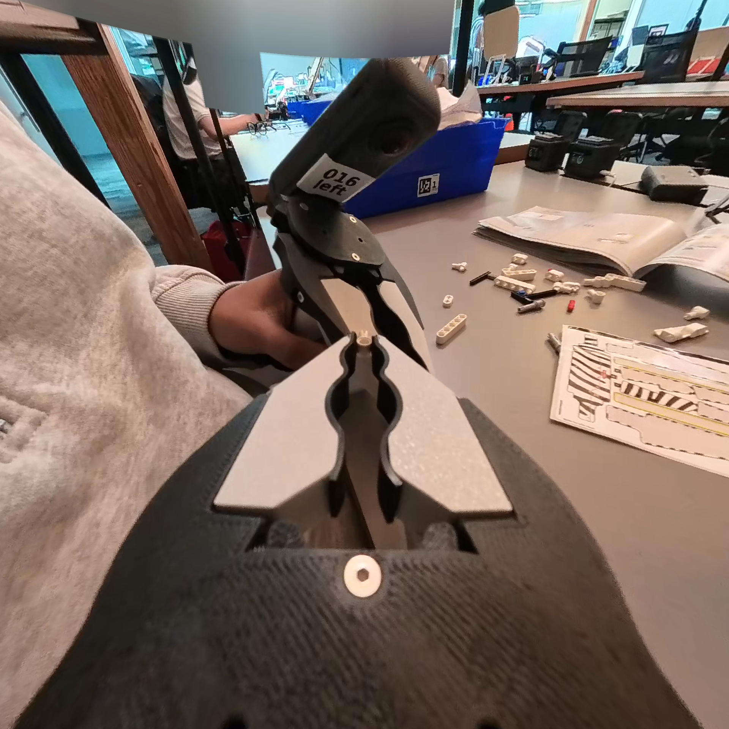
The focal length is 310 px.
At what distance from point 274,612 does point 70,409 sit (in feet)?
0.401

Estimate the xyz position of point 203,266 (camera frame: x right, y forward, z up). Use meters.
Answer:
(-0.897, 1.707, 0.546)

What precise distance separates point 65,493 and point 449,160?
587 millimetres

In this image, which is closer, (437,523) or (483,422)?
(437,523)

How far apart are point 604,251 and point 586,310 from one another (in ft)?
0.286

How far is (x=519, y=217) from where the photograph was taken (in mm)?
419

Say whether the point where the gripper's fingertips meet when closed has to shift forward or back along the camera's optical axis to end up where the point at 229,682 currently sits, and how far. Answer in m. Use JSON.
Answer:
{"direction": "back", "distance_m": 0.113}

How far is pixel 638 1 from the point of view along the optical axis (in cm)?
459.1

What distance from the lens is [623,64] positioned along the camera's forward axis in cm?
480.6

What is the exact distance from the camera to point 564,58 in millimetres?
2285

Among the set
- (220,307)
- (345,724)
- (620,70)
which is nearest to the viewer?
(345,724)

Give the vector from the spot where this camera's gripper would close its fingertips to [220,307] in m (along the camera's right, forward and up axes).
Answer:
(-0.101, 0.061, 0.025)

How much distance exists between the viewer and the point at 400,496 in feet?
0.233

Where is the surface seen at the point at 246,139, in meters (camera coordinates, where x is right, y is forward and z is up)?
(-0.489, 1.273, 0.935)

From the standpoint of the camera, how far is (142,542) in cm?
5.8

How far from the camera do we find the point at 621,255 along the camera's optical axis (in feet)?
0.982

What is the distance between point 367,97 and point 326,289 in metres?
0.087

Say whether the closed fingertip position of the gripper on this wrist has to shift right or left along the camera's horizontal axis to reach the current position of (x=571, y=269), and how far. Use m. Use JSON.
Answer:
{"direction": "right", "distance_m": 0.221}

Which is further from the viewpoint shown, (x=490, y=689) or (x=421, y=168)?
(x=421, y=168)

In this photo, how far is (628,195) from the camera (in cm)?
48.5

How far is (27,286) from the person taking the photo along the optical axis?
0.123 m

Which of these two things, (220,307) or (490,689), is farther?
(220,307)

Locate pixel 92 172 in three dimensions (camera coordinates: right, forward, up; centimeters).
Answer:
(-384.8, 432.6, 272.0)

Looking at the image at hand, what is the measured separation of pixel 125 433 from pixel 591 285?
0.382 metres

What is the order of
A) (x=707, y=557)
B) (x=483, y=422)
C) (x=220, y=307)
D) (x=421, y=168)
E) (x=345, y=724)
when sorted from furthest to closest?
(x=421, y=168), (x=220, y=307), (x=707, y=557), (x=483, y=422), (x=345, y=724)

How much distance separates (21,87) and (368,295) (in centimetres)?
54.0

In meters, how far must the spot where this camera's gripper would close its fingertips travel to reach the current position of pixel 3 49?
0.567
